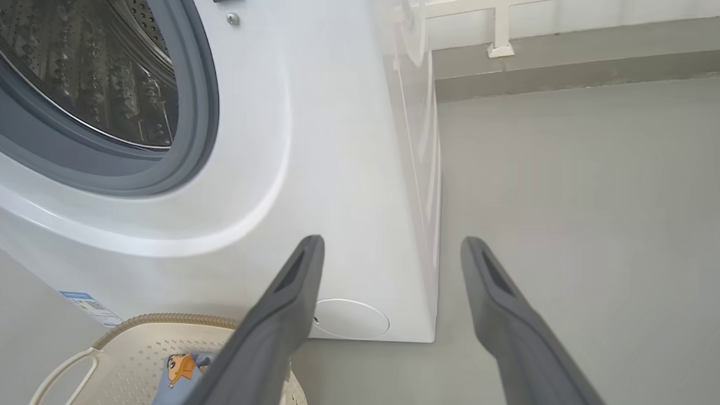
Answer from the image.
Input: Compute the depth of the surface at (360, 292) in camera coordinates.
Output: 379 millimetres
Input: I want to know how far the surface at (118, 95) is from the camera.
Output: 542 millimetres
Input: From this vantage point, how far off is the surface at (148, 70)?
Output: 599 millimetres
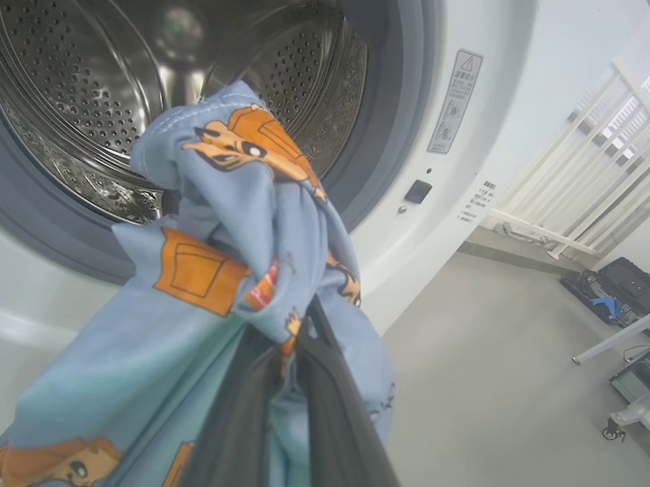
Input: Compute the depth of the surface at (329, 176) in camera coordinates.
Output: 331 millimetres
Input: I want to know how far the surface at (5, 251) is from the camera.
Output: 207 millimetres
Input: From this vantage point, how far off is the surface at (374, 124)?
Output: 280 millimetres
